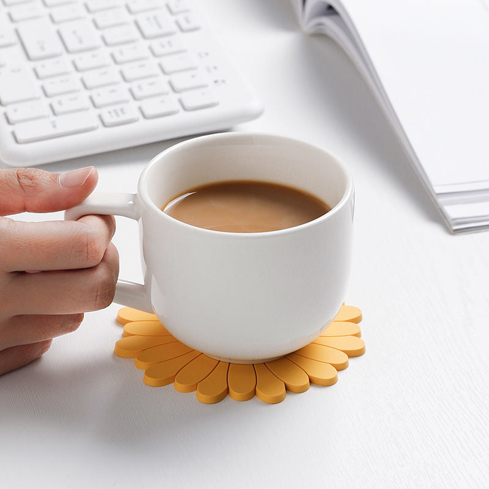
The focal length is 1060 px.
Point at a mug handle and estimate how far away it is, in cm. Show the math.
Position in the image: (116, 209)
Opposite edges: (100, 192), (139, 309)
Size in pixels = sqrt((139 - 100)^2 + (309 - 192)^2) = 123 px
Actual size ≈ 4.8 cm
Distance = focal length * actual size / size in pixels = 1060 * 4.8 / 123 = 41.4 cm
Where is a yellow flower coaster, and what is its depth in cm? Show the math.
Position in the image: (236, 376)
Opposite edges: (115, 354), (361, 354)
Size in pixels = 361 - 115 = 246 px
Actual size ≈ 9.7 cm
Distance = focal length * actual size / size in pixels = 1060 * 9.7 / 246 = 41.8 cm
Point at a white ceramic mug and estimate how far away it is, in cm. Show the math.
Position in the image: (237, 264)
Opposite edges: (68, 211), (347, 282)
Size in pixels = sqrt((347 - 68)^2 + (282 - 211)^2) = 288 px
Actual size ≈ 10.7 cm
Distance = focal length * actual size / size in pixels = 1060 * 10.7 / 288 = 39.4 cm
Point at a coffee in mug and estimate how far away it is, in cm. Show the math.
Position in the image: (246, 207)
Opposite edges: (162, 207), (330, 208)
Size in pixels = sqrt((330 - 162)^2 + (208 - 207)^2) = 168 px
Actual size ≈ 6.8 cm
Distance = focal length * actual size / size in pixels = 1060 * 6.8 / 168 = 42.9 cm
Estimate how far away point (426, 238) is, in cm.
49.7
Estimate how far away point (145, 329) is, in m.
0.44
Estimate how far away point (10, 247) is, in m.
0.40
